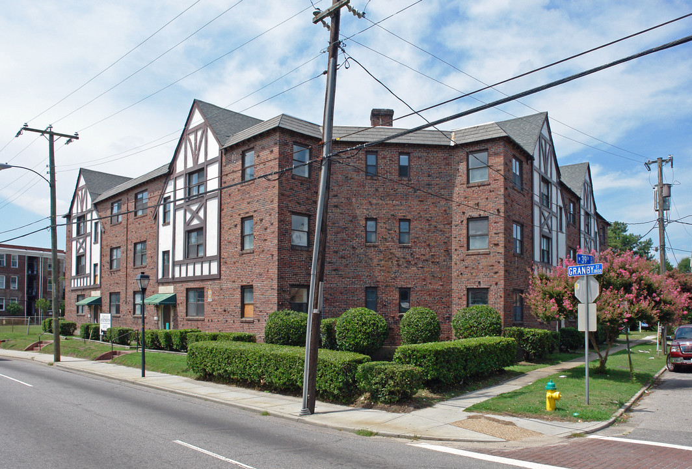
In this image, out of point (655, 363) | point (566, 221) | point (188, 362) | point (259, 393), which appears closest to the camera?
point (259, 393)

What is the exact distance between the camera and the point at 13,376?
18156 millimetres

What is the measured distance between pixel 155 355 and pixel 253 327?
4727 mm

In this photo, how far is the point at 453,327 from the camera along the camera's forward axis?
20859 mm

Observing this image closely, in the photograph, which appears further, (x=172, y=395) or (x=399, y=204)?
(x=399, y=204)

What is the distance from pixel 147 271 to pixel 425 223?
665 inches

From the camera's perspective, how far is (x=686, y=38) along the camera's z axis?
7.19m

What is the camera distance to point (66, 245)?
41219 mm

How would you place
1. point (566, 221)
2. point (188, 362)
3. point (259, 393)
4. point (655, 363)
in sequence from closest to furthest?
point (259, 393)
point (188, 362)
point (655, 363)
point (566, 221)

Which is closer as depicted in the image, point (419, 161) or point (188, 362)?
point (188, 362)

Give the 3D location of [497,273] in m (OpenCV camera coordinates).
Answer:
(6.40, 1.63, 21.30)

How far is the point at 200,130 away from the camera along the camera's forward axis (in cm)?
2606

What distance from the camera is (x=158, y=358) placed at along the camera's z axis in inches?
843

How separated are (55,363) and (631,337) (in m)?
40.4

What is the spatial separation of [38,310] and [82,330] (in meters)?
40.4

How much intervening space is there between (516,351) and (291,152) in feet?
39.3

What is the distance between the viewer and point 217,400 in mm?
13273

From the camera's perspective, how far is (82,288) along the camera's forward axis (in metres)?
38.2

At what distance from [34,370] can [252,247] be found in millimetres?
10041

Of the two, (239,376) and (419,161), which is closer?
(239,376)

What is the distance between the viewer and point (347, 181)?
22547 mm

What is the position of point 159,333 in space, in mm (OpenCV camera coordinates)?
(-9317, 4942, 25188)

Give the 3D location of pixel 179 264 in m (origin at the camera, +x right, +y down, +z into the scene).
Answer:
(-8.78, 1.56, 26.61)
